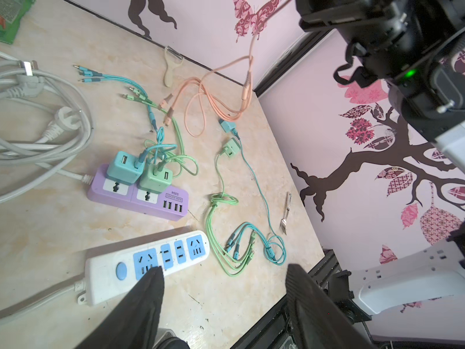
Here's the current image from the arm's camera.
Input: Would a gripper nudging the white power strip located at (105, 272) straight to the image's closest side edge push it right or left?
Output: left
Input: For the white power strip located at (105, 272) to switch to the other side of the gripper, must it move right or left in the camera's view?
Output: right
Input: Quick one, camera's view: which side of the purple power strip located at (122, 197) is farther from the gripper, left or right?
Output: left
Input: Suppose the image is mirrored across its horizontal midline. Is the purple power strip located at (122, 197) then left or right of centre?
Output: left
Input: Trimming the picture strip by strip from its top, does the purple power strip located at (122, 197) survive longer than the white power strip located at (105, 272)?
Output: no
